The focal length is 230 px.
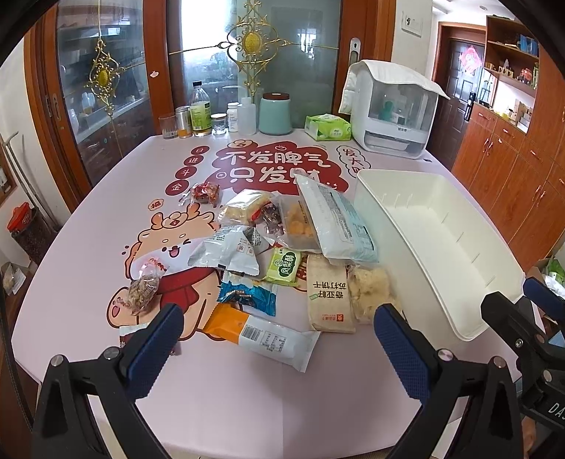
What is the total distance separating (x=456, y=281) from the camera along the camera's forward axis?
313 mm

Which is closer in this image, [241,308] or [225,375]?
[225,375]

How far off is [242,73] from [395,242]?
737 millimetres

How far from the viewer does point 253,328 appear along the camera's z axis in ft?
0.785

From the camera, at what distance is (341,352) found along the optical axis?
239mm

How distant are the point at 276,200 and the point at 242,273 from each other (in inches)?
5.54

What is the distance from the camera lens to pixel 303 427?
17.2 cm

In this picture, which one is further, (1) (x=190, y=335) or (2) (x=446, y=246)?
(2) (x=446, y=246)

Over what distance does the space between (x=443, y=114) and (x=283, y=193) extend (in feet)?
10.938

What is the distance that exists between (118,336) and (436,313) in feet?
1.314

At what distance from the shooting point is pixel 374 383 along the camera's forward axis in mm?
207

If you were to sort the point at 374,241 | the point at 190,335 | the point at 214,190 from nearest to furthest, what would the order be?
the point at 190,335, the point at 374,241, the point at 214,190

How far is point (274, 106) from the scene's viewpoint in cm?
64.3

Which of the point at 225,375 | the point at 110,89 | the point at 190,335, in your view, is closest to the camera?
the point at 225,375

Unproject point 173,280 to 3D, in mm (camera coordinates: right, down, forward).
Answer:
(-160, 73, 299)

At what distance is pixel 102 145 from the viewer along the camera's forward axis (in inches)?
46.07

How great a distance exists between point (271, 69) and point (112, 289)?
79.3 cm

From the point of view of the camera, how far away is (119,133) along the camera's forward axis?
1361 millimetres

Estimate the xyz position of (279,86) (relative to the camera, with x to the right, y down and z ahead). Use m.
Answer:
(-0.007, -0.517, 0.702)

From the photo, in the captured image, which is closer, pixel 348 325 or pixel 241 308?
pixel 348 325

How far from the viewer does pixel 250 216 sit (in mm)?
373

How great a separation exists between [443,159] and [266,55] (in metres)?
2.999

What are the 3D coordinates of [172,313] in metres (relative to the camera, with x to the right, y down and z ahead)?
(-0.052, 0.039, 0.093)
